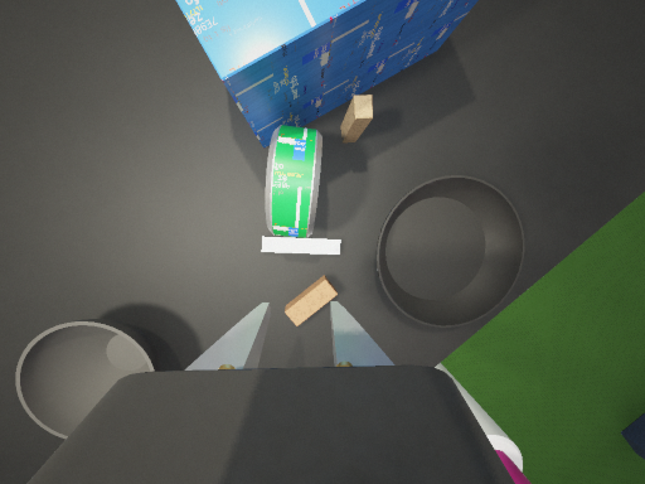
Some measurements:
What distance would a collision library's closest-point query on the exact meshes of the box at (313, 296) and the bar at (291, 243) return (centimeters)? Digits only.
2.3

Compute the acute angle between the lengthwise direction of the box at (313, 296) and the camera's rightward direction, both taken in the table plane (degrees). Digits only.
38

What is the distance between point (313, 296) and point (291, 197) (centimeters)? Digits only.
11.2

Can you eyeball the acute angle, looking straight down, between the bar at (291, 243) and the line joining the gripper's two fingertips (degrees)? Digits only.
4

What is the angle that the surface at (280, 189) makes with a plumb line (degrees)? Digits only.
78

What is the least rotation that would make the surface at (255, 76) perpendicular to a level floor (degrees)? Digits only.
0

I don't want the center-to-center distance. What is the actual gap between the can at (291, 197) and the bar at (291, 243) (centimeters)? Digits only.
1.6

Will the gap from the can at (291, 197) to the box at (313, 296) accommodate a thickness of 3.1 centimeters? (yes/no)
yes

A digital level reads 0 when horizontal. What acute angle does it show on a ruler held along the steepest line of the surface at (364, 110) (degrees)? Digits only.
1

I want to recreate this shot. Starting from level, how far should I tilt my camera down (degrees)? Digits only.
82

